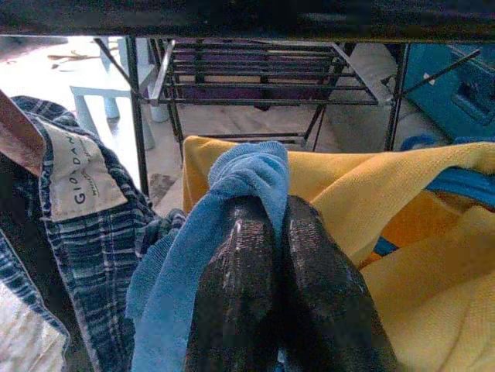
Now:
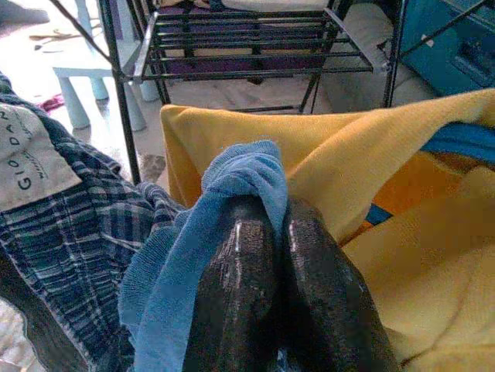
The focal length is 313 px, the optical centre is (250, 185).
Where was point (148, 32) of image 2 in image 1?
[165, 58]
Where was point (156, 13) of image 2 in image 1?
[173, 41]
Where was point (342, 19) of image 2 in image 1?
[348, 55]
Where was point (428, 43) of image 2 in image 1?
[430, 82]
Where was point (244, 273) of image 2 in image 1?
on the gripper
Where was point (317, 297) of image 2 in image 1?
on the gripper
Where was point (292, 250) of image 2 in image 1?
on the gripper
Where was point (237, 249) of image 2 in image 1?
on the gripper
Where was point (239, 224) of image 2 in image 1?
on the gripper
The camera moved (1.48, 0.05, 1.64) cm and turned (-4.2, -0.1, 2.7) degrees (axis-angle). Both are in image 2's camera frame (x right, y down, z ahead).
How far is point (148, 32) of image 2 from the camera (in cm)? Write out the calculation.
Same point in image 1: (165, 58)
Lens distortion: small
With the camera's turn undone = (165, 58) rotated by (4.2, 0.1, -2.7) degrees = (156, 35)
Shift in x = 156 - 148 = 8 px, too small to triangulate
Depth by eye ≈ 73.4 cm
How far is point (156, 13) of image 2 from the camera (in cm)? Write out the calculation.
Same point in image 1: (173, 41)
Lens distortion: small
With the camera's turn undone = (173, 41) rotated by (4.2, 0.1, -2.7) degrees = (163, 16)
Shift in x = 163 - 156 = 7 px, too small to triangulate
Depth by eye ≈ 77.2 cm
